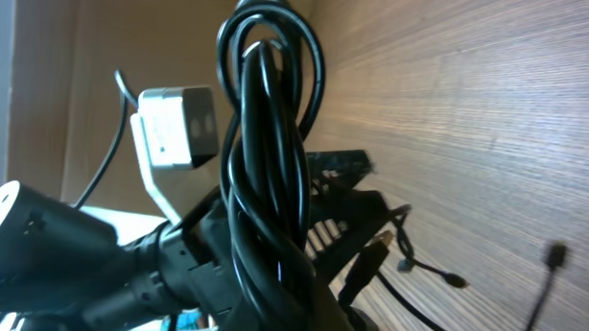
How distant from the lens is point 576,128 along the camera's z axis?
23.4cm

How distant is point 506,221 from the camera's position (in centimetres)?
27.0

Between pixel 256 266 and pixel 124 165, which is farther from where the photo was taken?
pixel 124 165

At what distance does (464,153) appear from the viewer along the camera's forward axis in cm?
32.4

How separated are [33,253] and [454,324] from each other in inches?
13.39

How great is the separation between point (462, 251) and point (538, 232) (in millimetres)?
74

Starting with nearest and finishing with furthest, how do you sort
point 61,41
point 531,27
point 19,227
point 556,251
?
point 19,227, point 556,251, point 531,27, point 61,41

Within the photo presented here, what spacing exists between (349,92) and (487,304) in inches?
16.47

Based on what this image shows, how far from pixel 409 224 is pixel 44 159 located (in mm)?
966

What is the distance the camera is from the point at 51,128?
0.832 metres

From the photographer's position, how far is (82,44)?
0.798m

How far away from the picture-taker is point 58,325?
19.3cm

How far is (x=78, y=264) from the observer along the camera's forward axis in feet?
0.556

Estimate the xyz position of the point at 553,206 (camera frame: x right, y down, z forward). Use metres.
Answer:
(0.198, 0.032, 0.239)

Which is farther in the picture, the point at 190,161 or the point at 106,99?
the point at 106,99

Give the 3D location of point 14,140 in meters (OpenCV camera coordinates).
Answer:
(-0.764, -0.068, 0.828)

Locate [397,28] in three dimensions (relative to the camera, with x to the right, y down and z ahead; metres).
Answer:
(0.159, -0.212, 0.480)

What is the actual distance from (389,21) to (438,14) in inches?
4.67

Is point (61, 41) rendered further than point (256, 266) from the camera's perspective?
Yes

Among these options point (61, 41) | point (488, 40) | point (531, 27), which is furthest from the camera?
point (61, 41)

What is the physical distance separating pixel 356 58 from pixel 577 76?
1.283 feet

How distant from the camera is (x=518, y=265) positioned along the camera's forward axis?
0.836 ft

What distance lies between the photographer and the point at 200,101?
172mm
